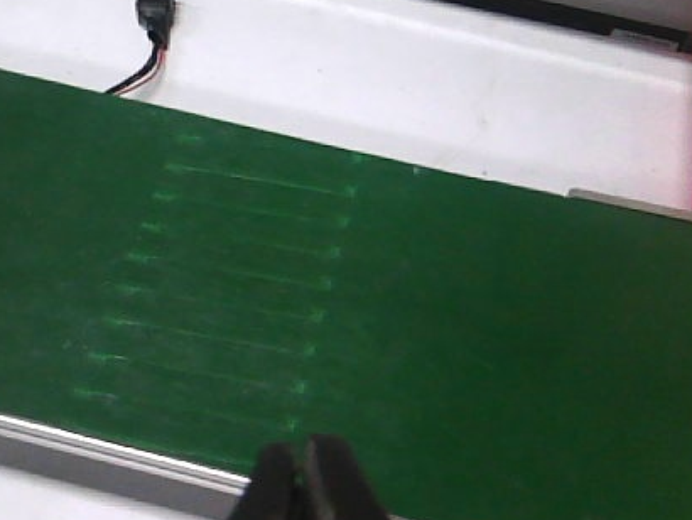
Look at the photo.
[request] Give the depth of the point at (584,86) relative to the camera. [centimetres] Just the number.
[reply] 47.8
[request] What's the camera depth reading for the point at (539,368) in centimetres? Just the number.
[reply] 31.2
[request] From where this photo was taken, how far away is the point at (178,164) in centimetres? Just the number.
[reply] 34.3
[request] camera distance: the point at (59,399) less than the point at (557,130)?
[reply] yes
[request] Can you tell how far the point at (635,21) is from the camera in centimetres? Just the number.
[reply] 50.1
